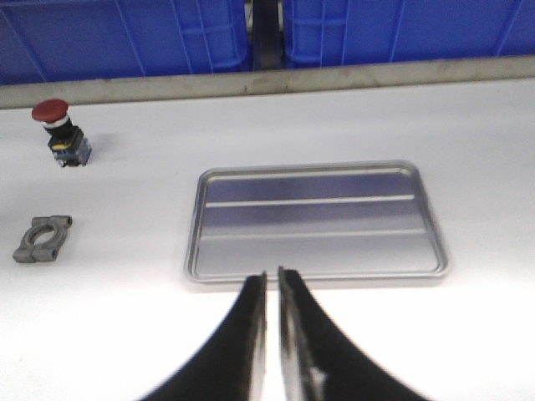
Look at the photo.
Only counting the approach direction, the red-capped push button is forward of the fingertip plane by 0.347 m.
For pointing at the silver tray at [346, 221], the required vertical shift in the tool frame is down.
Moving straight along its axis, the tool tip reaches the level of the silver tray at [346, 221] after 0.271 m.
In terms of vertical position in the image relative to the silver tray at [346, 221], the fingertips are further down.
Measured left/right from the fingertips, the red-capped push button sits 0.235 m to the left.
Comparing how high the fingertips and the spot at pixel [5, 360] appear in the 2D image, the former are higher.
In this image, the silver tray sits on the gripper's right.
